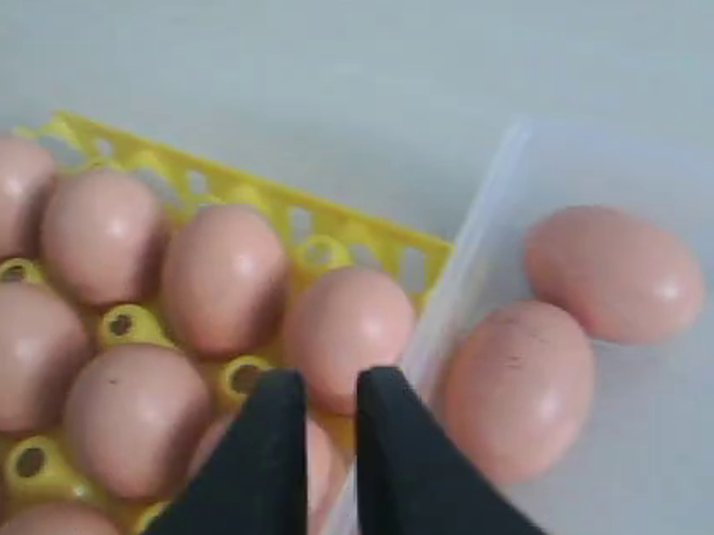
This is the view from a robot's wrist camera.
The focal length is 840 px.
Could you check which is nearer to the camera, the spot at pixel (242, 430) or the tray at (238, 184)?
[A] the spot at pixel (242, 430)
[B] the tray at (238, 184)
[A] the spot at pixel (242, 430)
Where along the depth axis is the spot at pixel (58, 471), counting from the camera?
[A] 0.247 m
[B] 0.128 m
[A] 0.247 m
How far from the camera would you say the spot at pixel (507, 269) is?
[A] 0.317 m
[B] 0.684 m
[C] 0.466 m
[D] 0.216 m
[A] 0.317 m
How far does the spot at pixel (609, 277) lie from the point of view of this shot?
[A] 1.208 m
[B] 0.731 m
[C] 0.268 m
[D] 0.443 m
[C] 0.268 m
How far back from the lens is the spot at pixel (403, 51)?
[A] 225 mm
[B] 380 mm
[B] 380 mm
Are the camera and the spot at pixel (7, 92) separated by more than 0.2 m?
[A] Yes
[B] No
[A] Yes
